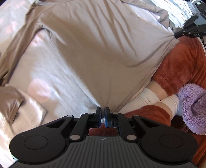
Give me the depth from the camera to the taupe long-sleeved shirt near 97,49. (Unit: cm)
25 cm.
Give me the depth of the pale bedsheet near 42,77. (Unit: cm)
22 cm.
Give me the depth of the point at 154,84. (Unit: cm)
26 cm.
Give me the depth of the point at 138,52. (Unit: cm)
28 cm.
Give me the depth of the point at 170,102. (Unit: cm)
23 cm.
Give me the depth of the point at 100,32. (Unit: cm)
26 cm.
